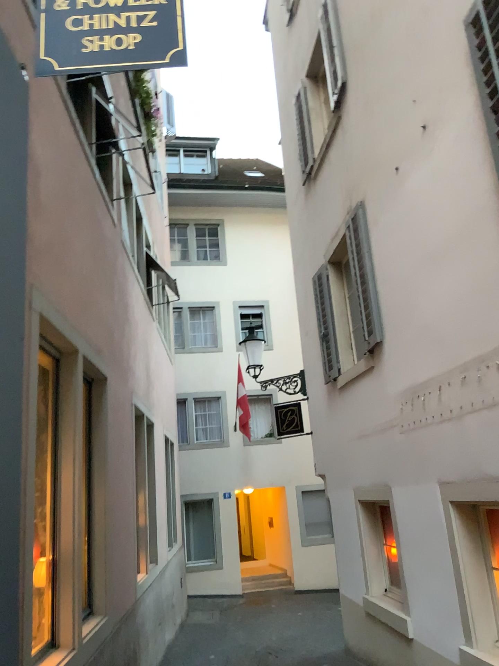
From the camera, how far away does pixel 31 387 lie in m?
2.78

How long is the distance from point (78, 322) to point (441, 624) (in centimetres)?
371

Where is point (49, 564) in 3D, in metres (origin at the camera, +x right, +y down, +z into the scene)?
(-1.37, 1.64, 3.82)

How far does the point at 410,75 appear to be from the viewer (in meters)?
4.66

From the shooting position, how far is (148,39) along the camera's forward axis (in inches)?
104

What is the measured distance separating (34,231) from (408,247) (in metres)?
3.02

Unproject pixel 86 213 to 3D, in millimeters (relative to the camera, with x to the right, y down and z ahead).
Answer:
(-1440, -996, 4918)

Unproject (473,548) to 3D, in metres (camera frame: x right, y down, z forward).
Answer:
(1.68, 1.67, 4.16)

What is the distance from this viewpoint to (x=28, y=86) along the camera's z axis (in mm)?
3445

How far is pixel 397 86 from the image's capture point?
4.96 m

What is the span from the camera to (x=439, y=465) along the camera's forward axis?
14.2ft

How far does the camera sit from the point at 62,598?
146 inches

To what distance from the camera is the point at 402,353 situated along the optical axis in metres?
4.94

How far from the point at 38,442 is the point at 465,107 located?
374 cm

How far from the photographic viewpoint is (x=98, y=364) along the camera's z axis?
16.0 ft

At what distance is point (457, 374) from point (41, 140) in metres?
3.27
